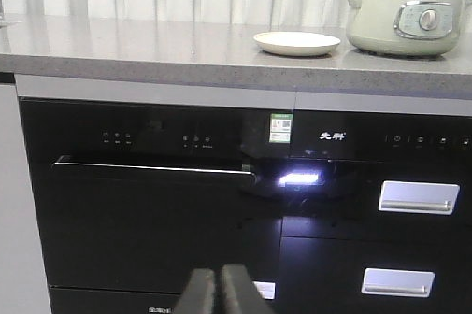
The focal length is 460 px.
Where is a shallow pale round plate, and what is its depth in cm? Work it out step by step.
Location: (284, 43)
Endpoints: (257, 43), (338, 43)
Span in pixels = 338 − 257 = 81 px
True span ≈ 18.6 cm
Depth = focal length × true span / span in pixels = 460 × 18.6 / 81 = 105.6 cm
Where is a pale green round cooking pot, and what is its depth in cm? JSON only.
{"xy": [398, 23], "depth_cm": 96.5}
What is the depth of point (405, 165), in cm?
99.8
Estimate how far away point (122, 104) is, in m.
0.981
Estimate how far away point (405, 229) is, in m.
1.067
